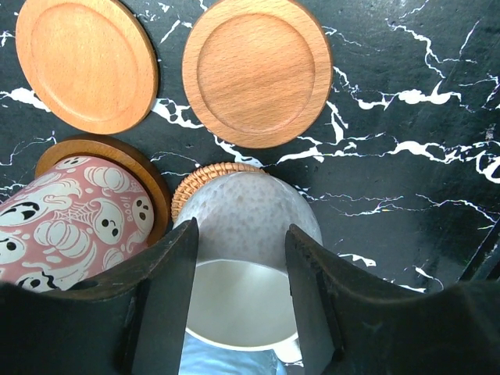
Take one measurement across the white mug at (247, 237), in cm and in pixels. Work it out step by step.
Physical span ≈ 10.5 cm
Edge pixels: (228, 349), (259, 172)
Span in pixels = sqrt((259 - 228)^2 + (349 - 172)^2) = 180 px
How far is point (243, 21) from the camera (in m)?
0.166
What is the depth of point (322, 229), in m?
0.244
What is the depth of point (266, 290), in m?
0.201
